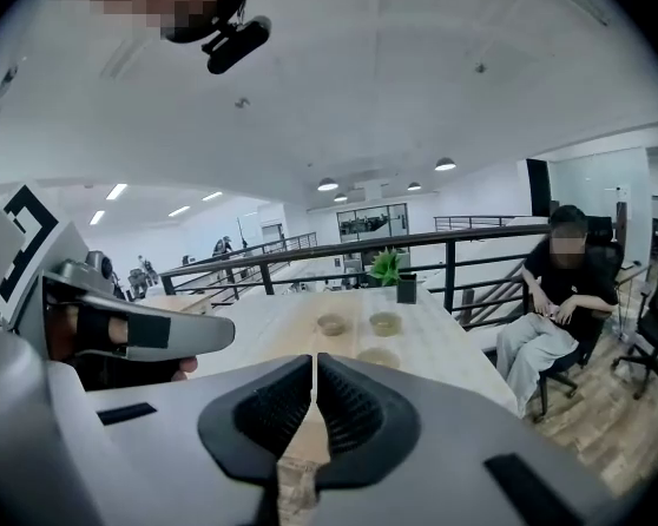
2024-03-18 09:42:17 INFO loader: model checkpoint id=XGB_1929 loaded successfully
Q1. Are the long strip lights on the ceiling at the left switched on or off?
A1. The strip lights are switched on.

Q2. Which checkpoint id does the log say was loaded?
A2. XGB_1929

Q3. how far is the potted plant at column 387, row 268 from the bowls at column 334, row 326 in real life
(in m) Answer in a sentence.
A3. The estimated distance from the potted plant at column 387, row 268 to the bowls at column 334, row 326 is 0.33 metres.

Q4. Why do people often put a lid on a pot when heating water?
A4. A lid keeps the heat in, so the water boils sooner.

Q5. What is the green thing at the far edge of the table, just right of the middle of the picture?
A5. It is a leafy plant in a dark pot.

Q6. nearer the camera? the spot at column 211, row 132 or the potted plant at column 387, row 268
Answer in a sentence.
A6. Between the spot at column 211, row 132 and the potted plant at column 387, row 268, the lens is nearest to the potted plant at column 387, row 268.

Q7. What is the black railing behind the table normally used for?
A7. It is normally used to stop people from falling over the edge.

